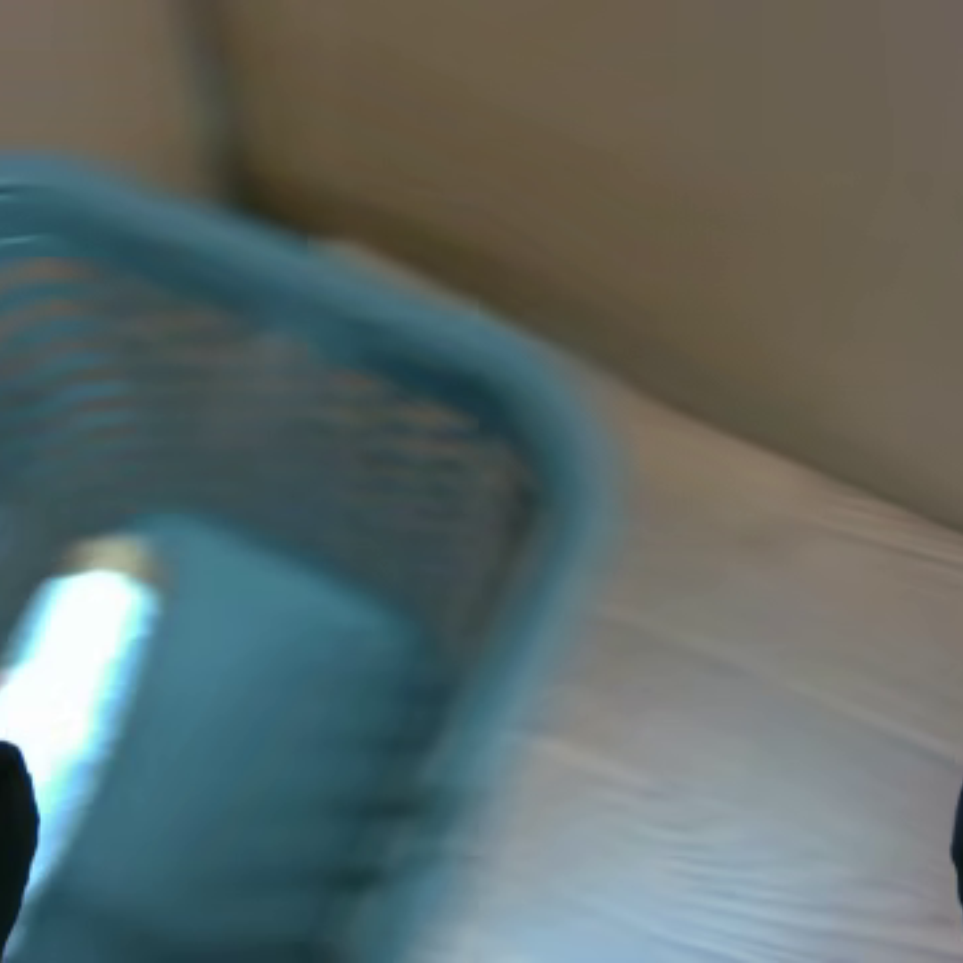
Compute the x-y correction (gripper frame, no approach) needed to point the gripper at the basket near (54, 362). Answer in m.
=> It's 0.210 m to the left and 0.060 m down.
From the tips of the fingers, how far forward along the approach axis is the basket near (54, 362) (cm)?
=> About 33.6 cm.
